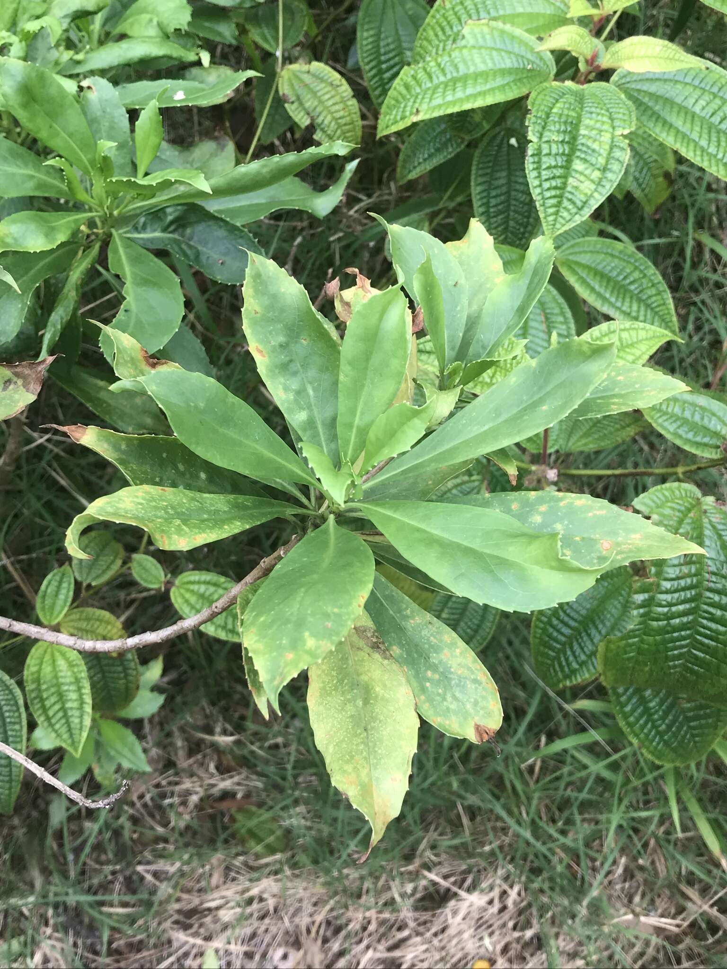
Kindly provide the distance between the rosette of leaves @ (377, 494) and the broad veined leaf @ (503, 414).
[a] 1.7 inches [b] 2.4 inches
Answer: b
Q: distance between the leaf with brown spots @ (366, 724) and the spot at pixel (136, 315)?
[a] 5.3 inches [b] 8.4 inches [c] 3.3 inches [d] 2.1 inches
Answer: b
what depth is the leaf with brown spots @ (366, 724) at
[a] 6.4 inches [b] 13.3 inches [c] 27.8 inches [d] 57.9 inches
Answer: b
Give the depth of the broad veined leaf @ (503, 414) relative to the camera.
[a] 20.0 inches [b] 12.7 inches [c] 8.0 inches [d] 31.5 inches
Answer: b
At what distance from the camera does the rosette of leaves @ (377, 494) appear?
[a] 13.9 inches [b] 23.9 inches
Answer: a
